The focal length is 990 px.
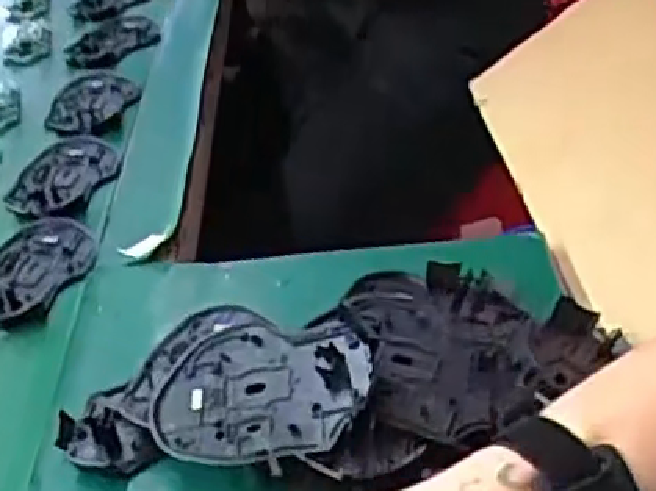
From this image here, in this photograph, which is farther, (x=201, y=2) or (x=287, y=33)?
(x=287, y=33)

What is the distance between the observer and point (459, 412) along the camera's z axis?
46.3 cm

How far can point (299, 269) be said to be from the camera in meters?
0.633

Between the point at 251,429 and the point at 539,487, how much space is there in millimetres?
166

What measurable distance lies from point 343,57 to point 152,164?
541 mm

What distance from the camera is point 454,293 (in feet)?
1.888

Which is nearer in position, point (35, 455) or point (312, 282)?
point (35, 455)

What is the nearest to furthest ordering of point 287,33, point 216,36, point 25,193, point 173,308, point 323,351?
point 323,351 → point 173,308 → point 25,193 → point 216,36 → point 287,33

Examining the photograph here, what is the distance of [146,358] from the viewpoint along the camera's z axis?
56.8 centimetres

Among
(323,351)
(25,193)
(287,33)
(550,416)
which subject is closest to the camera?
(550,416)

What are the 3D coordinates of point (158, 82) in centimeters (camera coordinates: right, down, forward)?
(-15.1, -14.7, 88.6)

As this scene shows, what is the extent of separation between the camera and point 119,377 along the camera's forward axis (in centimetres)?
56.1

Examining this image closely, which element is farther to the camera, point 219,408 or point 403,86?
point 403,86

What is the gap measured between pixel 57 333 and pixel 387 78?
809 millimetres

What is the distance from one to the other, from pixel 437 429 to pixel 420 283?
13.4 centimetres

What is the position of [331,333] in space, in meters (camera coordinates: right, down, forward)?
(0.002, 0.044, 0.487)

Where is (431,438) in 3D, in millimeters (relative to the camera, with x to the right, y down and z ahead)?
(48, 90, 460)

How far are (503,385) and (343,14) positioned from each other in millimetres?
878

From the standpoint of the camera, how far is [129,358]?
573 millimetres

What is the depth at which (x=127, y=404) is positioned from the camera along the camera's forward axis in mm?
541

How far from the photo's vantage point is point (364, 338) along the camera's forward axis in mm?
482

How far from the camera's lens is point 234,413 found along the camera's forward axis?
0.486 metres
